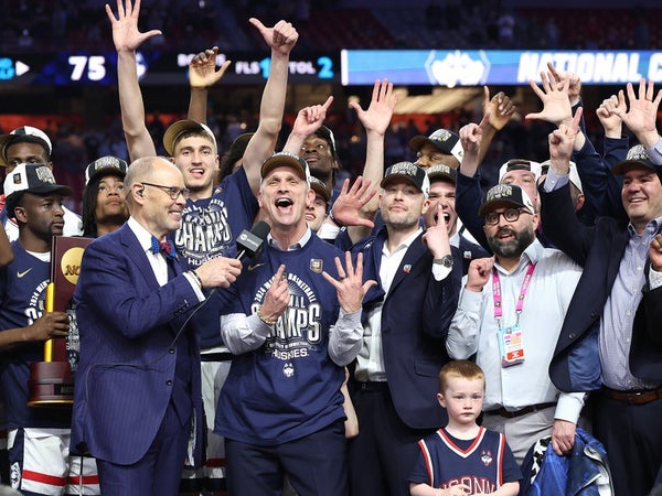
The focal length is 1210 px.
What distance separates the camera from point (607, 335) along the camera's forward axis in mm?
5533

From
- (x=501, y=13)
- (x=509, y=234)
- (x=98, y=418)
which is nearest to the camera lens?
(x=98, y=418)

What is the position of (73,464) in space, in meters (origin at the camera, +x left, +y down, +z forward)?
(1.26, 1.06, 5.90)

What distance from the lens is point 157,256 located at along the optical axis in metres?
5.03

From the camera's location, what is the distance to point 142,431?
15.7 feet

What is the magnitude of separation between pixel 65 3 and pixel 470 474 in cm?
2254

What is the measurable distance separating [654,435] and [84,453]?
253 cm

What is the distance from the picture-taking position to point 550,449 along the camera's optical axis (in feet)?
17.9

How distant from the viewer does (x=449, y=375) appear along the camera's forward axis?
5262 millimetres

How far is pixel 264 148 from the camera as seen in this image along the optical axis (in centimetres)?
575

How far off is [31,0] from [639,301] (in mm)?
22351

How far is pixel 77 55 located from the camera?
20.8 meters

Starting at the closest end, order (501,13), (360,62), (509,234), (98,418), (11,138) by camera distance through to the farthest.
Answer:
(98,418), (509,234), (11,138), (360,62), (501,13)

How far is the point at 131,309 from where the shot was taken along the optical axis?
15.4ft

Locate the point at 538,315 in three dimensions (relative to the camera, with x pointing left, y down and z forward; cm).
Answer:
(-97, 32, 565)

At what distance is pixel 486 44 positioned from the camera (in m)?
24.2

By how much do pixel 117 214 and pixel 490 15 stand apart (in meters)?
22.3

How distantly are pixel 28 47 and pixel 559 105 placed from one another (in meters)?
19.3

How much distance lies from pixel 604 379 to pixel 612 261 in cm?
54

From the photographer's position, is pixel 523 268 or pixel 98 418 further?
pixel 523 268

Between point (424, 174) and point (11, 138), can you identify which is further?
point (11, 138)

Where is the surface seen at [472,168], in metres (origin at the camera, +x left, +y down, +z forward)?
(-0.71, -0.40, 6.11)

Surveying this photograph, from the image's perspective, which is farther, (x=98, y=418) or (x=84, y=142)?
(x=84, y=142)
